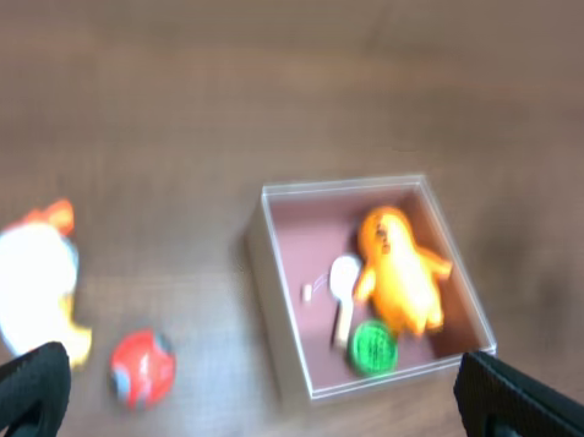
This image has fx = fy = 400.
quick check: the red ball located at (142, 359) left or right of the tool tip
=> left
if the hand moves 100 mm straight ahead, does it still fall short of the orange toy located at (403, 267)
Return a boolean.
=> true
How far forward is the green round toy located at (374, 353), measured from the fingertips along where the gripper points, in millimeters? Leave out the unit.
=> 238
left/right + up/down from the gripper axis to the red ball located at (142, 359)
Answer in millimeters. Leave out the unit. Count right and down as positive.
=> -102, 177
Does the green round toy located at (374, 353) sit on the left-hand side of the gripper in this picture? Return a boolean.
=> false
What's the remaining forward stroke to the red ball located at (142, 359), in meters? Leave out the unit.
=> 0.176
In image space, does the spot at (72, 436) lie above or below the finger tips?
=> below
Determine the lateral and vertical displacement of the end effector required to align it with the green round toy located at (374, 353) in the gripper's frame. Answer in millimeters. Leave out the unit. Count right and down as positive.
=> 112, 230
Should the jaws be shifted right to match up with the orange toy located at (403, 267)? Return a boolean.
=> true
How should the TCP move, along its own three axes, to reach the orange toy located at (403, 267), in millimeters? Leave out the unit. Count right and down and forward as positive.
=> 146, 157, 287
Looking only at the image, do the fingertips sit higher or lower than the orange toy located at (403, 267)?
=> lower
